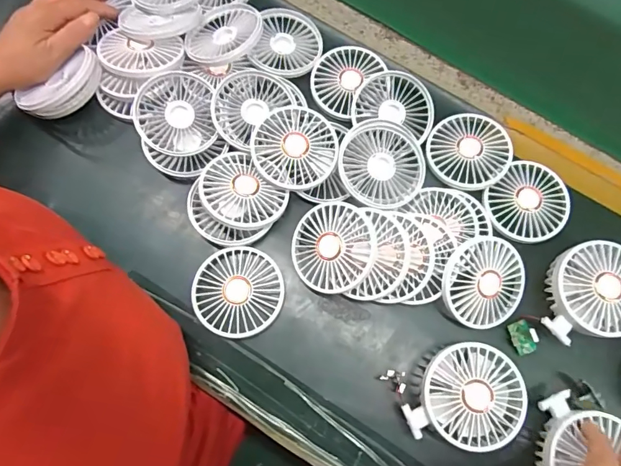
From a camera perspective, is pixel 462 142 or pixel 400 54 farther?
pixel 400 54

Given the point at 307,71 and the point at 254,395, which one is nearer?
the point at 254,395

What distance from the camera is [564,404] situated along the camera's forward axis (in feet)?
1.25

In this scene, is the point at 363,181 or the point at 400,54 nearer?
the point at 363,181

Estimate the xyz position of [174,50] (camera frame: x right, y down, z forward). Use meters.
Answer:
(-0.148, -0.198, 0.484)

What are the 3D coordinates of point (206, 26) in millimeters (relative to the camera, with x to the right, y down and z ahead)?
(-116, -232, 497)

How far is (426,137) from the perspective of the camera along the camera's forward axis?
1.539 feet

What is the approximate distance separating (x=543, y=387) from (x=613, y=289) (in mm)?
113

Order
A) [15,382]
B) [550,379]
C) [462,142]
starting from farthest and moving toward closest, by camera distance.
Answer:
1. [462,142]
2. [550,379]
3. [15,382]

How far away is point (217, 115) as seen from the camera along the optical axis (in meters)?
0.46

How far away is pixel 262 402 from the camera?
41.2 centimetres

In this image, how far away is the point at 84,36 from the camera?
0.46m

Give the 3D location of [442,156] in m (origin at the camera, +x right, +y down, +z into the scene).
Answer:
(0.141, -0.082, 0.460)

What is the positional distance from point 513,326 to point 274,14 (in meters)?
0.43

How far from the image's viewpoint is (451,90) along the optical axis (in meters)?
0.49

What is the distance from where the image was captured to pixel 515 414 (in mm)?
366

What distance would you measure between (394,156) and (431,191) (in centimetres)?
5.2

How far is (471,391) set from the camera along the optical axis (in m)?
0.39

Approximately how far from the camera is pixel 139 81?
18.29 inches

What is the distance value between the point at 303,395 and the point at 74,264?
0.23 meters

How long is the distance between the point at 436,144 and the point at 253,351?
286 millimetres

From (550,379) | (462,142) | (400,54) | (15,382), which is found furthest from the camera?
(400,54)

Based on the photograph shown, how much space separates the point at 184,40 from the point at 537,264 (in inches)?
17.51
